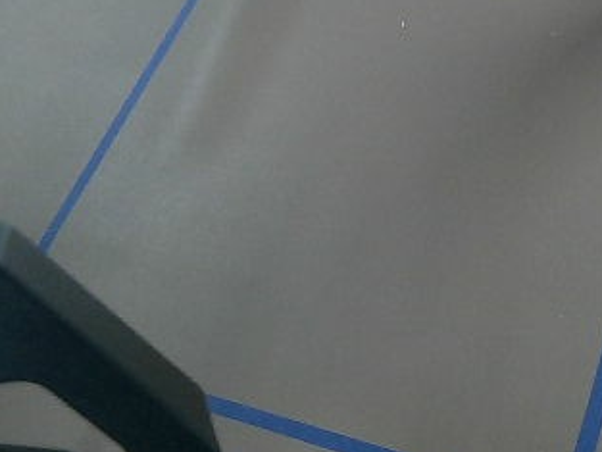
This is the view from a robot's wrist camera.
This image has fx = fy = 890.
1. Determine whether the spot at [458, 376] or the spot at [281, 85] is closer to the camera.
The spot at [458, 376], it seems.
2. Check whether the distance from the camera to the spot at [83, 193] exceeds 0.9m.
no
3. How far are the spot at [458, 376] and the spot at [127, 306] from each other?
My estimate is 0.233m.
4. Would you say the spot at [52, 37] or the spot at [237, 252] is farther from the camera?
The spot at [52, 37], by depth.
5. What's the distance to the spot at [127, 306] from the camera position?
Roughly 0.600m from the viewpoint.
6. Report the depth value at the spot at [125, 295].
About 0.606m.
